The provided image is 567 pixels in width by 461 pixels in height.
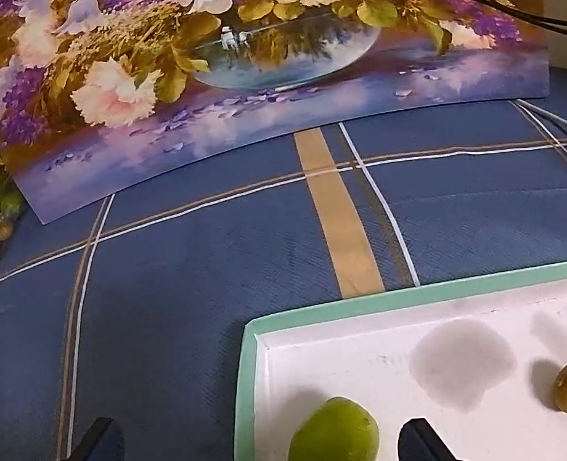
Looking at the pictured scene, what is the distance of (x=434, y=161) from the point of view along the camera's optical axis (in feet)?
0.944

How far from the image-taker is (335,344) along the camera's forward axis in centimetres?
20.1

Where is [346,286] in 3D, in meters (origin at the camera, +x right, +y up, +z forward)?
(0.037, -0.033, 0.222)

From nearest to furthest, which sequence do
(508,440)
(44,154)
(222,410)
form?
(508,440), (222,410), (44,154)

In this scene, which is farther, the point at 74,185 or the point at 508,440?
the point at 74,185

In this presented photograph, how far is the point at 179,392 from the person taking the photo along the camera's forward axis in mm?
201

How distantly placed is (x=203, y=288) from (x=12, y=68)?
0.964 feet

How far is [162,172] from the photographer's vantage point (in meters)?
0.363

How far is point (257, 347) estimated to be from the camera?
0.192 m

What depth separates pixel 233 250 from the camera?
265 millimetres

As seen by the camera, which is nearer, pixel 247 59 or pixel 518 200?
pixel 518 200

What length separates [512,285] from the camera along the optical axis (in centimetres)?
18.2

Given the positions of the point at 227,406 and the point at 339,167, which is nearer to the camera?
the point at 227,406

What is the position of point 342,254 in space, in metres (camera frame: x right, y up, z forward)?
(0.037, -0.014, 0.238)

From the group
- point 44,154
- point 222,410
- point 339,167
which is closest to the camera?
point 222,410

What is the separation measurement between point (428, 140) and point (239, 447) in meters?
0.281

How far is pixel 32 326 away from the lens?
26.8cm

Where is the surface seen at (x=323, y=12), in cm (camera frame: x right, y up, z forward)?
(3.7, 19.5, 29.4)

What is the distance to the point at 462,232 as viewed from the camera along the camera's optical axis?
0.233 m

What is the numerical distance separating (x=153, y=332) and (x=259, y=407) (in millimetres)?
97

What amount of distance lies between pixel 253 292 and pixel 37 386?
0.184m

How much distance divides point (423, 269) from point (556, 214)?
127 mm

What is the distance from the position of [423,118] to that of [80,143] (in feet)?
1.079
